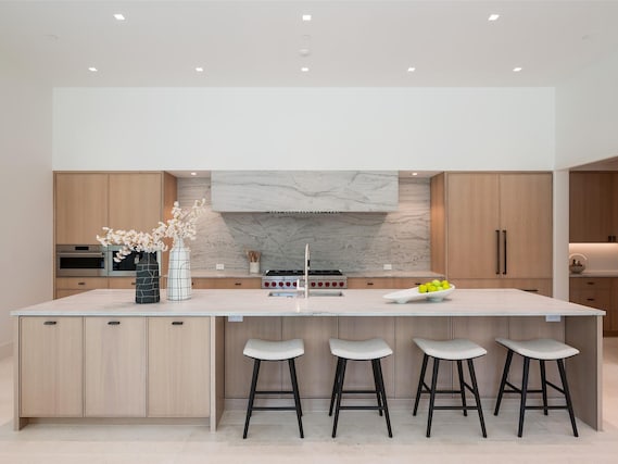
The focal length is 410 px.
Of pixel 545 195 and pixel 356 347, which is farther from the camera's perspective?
pixel 545 195

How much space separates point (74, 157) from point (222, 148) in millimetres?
1893

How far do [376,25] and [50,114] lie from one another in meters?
4.23

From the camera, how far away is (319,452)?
8.50 feet

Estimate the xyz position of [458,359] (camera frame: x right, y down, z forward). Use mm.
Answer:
(989, 838, 2725)

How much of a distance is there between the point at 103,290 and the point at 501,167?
15.8 feet

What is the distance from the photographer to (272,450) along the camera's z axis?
8.63 ft

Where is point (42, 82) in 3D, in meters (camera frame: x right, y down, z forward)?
(-3.26, -1.84, 5.12)

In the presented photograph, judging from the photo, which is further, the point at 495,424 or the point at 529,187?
the point at 529,187

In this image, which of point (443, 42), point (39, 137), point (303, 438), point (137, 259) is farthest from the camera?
point (39, 137)

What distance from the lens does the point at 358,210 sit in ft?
17.2

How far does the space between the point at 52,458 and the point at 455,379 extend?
280 centimetres

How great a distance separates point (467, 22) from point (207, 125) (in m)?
3.24

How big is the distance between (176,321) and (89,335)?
0.61 metres

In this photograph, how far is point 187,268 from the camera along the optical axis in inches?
126

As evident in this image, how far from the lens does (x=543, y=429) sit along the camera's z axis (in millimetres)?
2868

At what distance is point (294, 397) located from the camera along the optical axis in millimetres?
2806

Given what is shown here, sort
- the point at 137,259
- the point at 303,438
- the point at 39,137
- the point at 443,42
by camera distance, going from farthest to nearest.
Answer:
1. the point at 39,137
2. the point at 443,42
3. the point at 137,259
4. the point at 303,438

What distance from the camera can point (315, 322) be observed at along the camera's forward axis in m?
3.19

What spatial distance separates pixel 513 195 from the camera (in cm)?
521

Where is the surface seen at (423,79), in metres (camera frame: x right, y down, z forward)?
(1.40, -1.87, 5.09)

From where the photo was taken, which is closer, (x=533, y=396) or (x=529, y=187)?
(x=533, y=396)

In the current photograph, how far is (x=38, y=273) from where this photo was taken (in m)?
5.00
